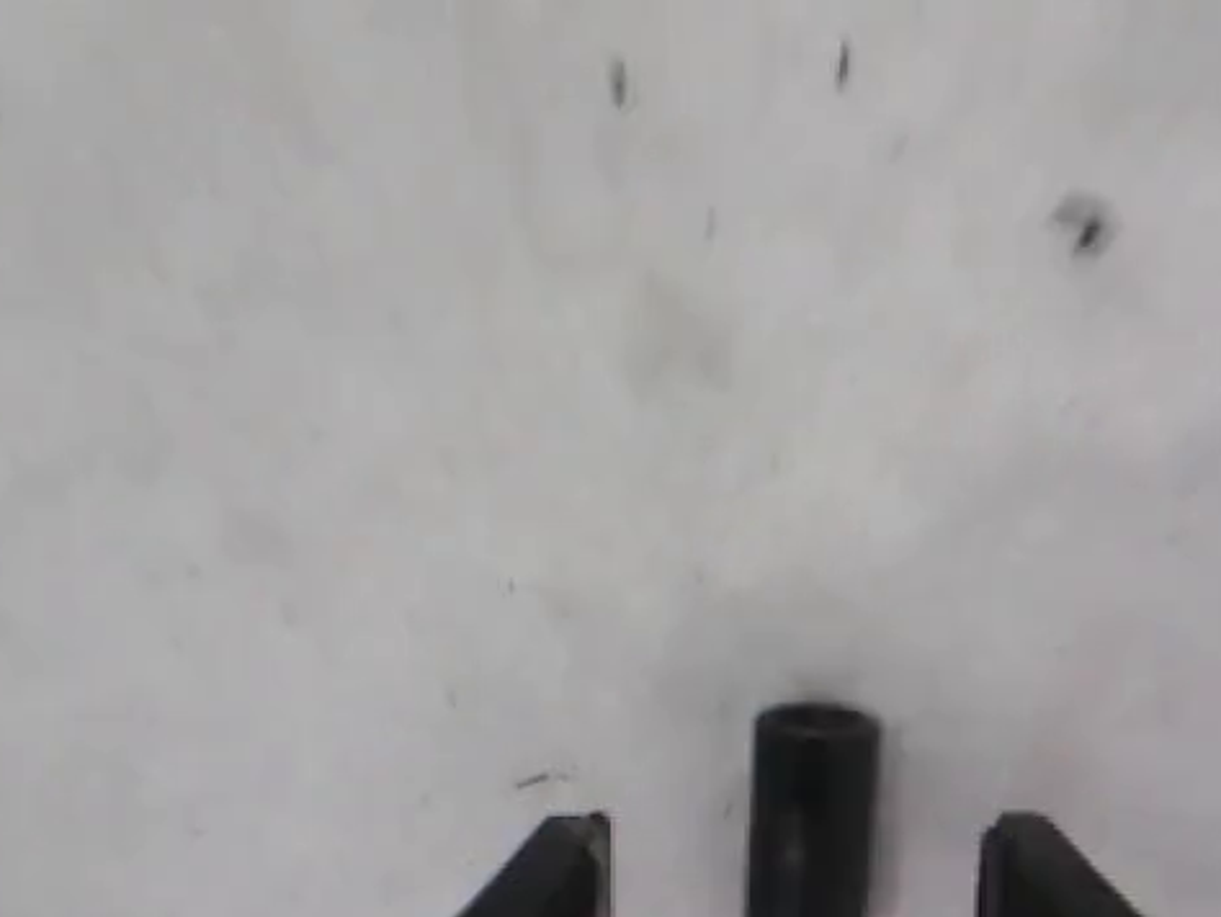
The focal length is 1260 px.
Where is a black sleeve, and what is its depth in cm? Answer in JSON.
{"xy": [812, 835], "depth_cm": 19.7}
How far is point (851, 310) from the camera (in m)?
0.206
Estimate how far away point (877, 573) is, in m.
0.212
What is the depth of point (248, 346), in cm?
20.4
